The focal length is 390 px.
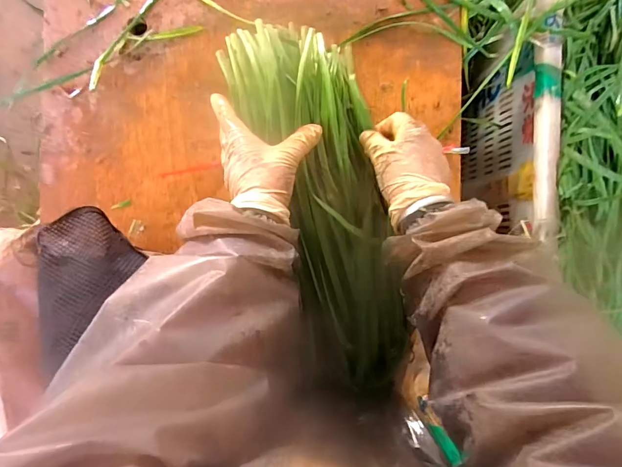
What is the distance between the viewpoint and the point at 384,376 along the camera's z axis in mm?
488

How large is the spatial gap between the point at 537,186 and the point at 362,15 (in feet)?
1.030

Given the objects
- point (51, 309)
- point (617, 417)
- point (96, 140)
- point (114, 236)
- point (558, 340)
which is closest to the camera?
point (617, 417)

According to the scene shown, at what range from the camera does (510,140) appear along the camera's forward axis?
59.5cm

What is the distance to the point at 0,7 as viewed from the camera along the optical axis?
0.754 meters

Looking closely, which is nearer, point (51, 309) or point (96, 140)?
point (51, 309)

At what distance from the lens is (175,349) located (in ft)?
0.930

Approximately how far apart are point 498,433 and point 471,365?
55mm

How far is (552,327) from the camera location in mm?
291

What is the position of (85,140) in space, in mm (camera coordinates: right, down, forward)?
(-271, -112, 471)

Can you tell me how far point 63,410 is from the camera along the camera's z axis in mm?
237

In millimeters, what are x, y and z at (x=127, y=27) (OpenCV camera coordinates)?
(-225, -252, 480)

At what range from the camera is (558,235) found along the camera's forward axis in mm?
494

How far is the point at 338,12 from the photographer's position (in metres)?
0.503

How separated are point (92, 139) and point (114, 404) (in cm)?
34.5

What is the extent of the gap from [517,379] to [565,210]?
28.6 cm

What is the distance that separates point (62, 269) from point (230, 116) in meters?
0.214

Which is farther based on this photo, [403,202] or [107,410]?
[403,202]

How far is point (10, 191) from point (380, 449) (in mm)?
821

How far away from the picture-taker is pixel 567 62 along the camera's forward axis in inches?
19.63

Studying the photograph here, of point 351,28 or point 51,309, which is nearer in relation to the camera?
point 51,309

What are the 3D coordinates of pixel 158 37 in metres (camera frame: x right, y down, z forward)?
(-0.187, -0.241, 0.481)

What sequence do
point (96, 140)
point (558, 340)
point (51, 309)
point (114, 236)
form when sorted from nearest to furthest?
point (558, 340), point (51, 309), point (114, 236), point (96, 140)
